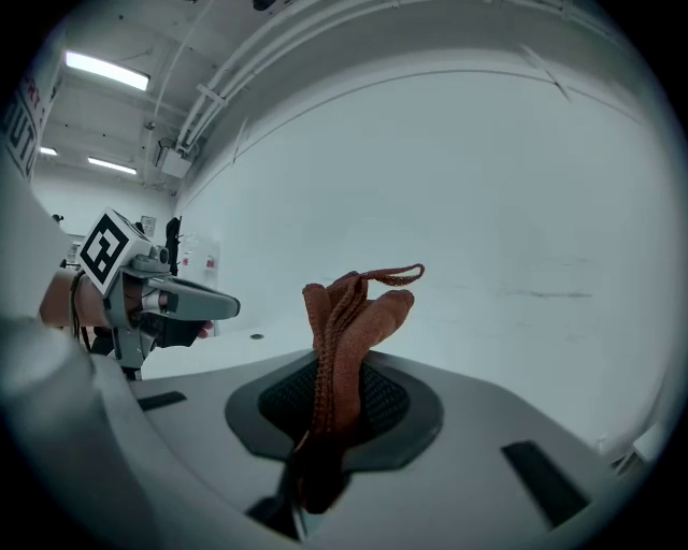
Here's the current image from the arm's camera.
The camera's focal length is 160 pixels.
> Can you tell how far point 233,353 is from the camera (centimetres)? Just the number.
50.9
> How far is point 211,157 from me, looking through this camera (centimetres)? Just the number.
185.4
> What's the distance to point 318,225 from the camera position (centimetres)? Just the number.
71.3
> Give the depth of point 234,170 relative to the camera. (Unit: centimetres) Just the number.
125.4
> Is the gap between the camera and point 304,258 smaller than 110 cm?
yes
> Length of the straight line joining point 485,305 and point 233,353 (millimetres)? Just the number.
883
